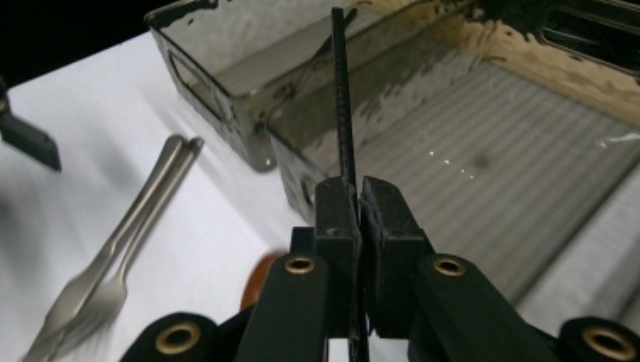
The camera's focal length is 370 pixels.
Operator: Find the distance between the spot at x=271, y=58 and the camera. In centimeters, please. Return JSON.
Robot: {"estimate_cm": 38.5}
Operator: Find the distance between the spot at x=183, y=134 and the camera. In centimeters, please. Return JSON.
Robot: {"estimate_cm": 32.4}
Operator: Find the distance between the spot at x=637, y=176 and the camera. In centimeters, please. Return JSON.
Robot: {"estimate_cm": 25.2}
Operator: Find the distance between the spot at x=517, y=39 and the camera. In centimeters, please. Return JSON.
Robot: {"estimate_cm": 32.7}
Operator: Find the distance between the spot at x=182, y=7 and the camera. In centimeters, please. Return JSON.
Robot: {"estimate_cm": 32.0}
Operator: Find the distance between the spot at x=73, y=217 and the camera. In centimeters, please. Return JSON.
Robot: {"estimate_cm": 27.8}
